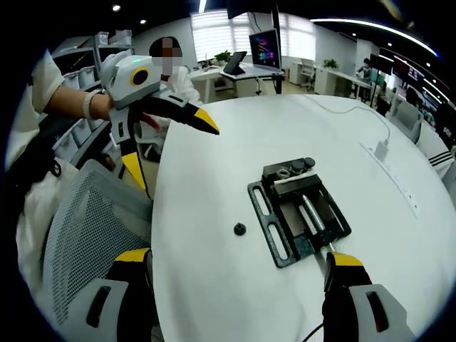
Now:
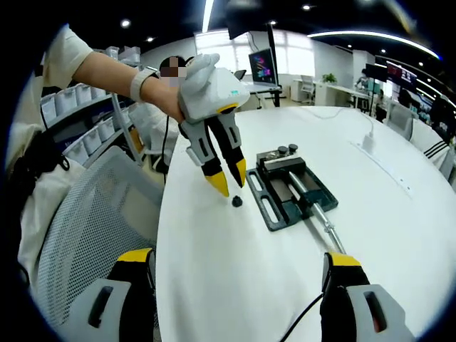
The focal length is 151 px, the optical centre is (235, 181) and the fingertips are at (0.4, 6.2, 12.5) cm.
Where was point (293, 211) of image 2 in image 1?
[305, 249]
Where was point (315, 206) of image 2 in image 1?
[329, 243]
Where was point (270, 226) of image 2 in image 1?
[278, 263]
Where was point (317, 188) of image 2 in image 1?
[332, 216]
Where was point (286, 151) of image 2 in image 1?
[300, 168]
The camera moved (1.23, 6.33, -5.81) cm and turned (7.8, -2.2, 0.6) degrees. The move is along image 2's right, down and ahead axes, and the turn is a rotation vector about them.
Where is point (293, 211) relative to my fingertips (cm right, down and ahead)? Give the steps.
Match in image 1: (305, 249)
Lens distortion: too large to triangulate
Estimated depth ~ 20.6 cm
Right of the camera ~ 8.5 cm
Down from the camera ~ 4.5 cm
From the fingertips = (right, down, depth) - fingertips = (8.5, 4.5, 20.6) - (0.4, 6.2, 12.5) = (8.1, -1.7, 8.1) cm
Between the fingers? no
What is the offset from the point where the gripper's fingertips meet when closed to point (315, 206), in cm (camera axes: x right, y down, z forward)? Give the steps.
Match in image 1: (329, 243)
Lens distortion: too large to triangulate
Estimated depth ~ 18.7 cm
Right of the camera ~ 11.1 cm
Down from the camera ~ 3.6 cm
From the fingertips = (right, down, depth) - fingertips = (11.1, 3.6, 18.7) - (0.4, 6.2, 12.5) = (10.7, -2.6, 6.2) cm
Between the fingers? no
